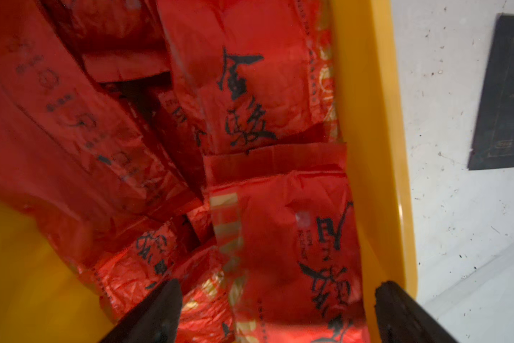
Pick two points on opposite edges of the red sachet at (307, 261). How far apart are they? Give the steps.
True span ≈ 5.1 cm
Edges: (226, 274), (359, 254)
Span in pixels = sqrt((359 - 226)^2 + (274 - 254)^2) = 134 px
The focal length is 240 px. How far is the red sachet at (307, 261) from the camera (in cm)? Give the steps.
Depth = focal length * true span / span in pixels = 240 * 5.1 / 134 = 9.1 cm
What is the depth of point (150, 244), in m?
0.116
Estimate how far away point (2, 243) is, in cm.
9.4
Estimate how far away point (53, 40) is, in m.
0.075
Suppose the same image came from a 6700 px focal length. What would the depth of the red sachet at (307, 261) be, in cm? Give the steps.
Depth = focal length * true span / span in pixels = 6700 * 5.1 / 134 = 255.0 cm
